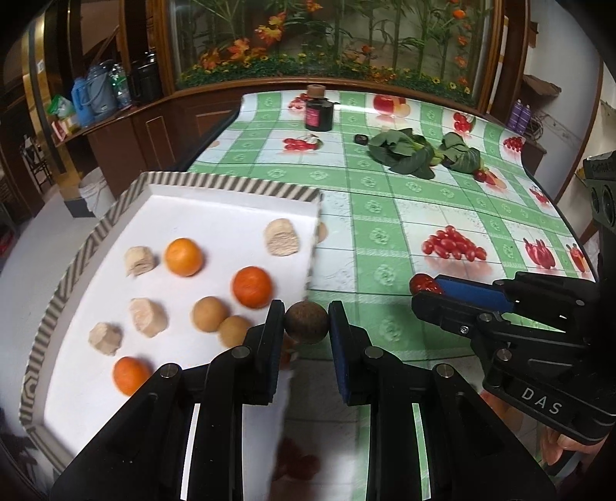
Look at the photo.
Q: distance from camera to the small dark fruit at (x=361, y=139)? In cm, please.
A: 37.8 centimetres
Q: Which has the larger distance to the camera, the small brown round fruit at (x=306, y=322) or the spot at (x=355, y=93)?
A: the spot at (x=355, y=93)
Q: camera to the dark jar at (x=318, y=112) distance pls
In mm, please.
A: 390 millimetres
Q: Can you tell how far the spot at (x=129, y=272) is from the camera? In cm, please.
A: 17.5 centimetres
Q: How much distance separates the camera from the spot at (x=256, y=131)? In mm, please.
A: 420 millimetres
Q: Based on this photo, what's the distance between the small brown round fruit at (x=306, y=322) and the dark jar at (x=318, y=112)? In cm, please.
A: 40.7 centimetres
